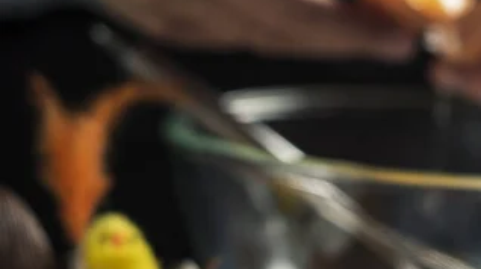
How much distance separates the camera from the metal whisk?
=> 847 mm
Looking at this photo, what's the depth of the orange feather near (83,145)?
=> 870 mm
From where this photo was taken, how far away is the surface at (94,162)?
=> 871 mm
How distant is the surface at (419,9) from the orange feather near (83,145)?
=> 160 mm
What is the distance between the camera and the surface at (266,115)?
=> 927 mm
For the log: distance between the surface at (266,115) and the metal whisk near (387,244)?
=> 113 mm
